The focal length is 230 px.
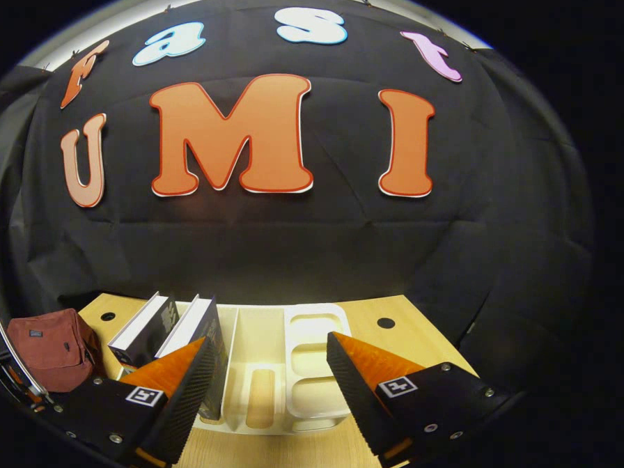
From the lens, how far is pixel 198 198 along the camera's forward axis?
43.0 centimetres

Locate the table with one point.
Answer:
(370,320)

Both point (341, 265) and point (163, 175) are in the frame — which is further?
point (341, 265)

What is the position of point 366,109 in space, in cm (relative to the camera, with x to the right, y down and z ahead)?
(13.3, -29.5, 40.6)

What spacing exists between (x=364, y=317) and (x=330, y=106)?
61.7 cm

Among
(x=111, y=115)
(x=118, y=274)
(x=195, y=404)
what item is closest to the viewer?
(x=195, y=404)

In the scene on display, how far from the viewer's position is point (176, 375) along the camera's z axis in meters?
0.076

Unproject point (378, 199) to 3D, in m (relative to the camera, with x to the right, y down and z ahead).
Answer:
(0.151, -0.086, 0.488)

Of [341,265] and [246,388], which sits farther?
[341,265]

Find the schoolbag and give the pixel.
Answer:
(53, 347)

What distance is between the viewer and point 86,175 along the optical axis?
0.352 m

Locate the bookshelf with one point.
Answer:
(318,320)

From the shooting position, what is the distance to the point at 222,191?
430 mm

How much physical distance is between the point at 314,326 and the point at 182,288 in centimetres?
42.9

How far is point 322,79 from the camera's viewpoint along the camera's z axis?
37.6cm

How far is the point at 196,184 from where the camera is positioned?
1.352 feet

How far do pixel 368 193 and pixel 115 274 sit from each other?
0.765 metres

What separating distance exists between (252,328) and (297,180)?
33.3 centimetres

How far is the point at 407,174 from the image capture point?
1.541 feet

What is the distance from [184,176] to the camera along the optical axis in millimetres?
401
